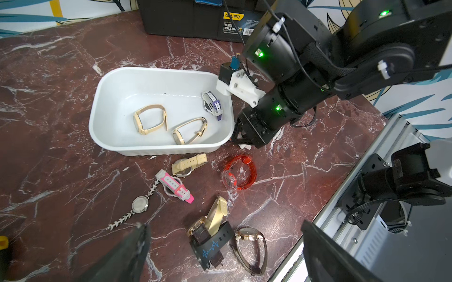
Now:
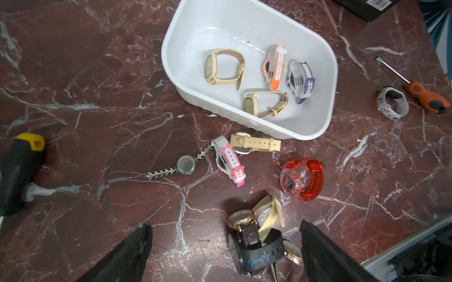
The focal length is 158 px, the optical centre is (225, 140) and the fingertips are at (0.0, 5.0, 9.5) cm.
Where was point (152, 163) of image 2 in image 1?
[111, 216]
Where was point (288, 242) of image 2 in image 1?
[246, 228]
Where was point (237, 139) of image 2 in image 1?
[175, 166]
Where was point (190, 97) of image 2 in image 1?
[126, 152]
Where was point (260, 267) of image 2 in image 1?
[214, 254]
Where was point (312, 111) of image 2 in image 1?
[226, 122]
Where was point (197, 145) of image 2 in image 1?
[146, 185]
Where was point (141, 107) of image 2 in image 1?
[90, 175]
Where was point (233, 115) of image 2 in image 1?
[165, 151]
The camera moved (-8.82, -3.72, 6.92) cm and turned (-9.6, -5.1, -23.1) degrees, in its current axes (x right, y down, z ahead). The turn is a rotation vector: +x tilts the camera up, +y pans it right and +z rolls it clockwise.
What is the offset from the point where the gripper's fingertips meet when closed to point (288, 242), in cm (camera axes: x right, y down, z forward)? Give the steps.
Same point in image 1: (246, 228)
Lens distortion: small
Without the rotation = (246, 228) rotated by (9.6, 5.1, 23.1) degrees = (229, 201)
Shift in x = 229 - 288 = -59 px
Pixels from centre = 229 - 225 = 4 px
Depth = (focal length · move right - pixels from centre · move ahead) / shift = (158 · (-8.82) - 4 · 6.92) / (-59) = (-1393.56 - 27.68) / (-59) = -1421.24 / (-59) = 24.1 cm
Right of the camera ≈ 9.6 cm
Down from the camera ≈ 14.7 cm
Offset = (right, down, depth) - fingertips = (9.6, 14.7, 24.1) - (0.0, 5.0, 9.5) = (9.6, 9.7, 14.6) cm
Would the fingertips close on that exact spot? no
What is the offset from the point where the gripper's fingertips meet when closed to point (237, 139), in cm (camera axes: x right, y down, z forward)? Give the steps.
Same point in image 1: (175, 166)
Lens distortion: small
Without the rotation = (175, 166) rotated by (9.6, 5.1, 23.1) degrees = (189, 121)
Shift in x = 189 - 237 = -48 px
Pixels from centre = 189 - 225 = -36 px
Depth = (focal length · move right - pixels from centre · move ahead) / shift = (158 · (-8.82) - (-36) · 6.92) / (-48) = (-1393.56 - (-249.12)) / (-48) = -1144.44 / (-48) = 23.8 cm
Right of the camera = (x - centre x) · depth / focal length = (237 - 225) · 23.8 / 158 = 1.8 cm
Down from the camera = (y - centre y) · depth / focal length = (139 - 140) · 23.8 / 158 = -0.2 cm
Offset = (right, down, depth) - fingertips = (1.8, -0.2, 23.8) - (0.0, 5.0, 9.5) = (1.8, -5.2, 14.3) cm
Would the fingertips close on that exact spot? no
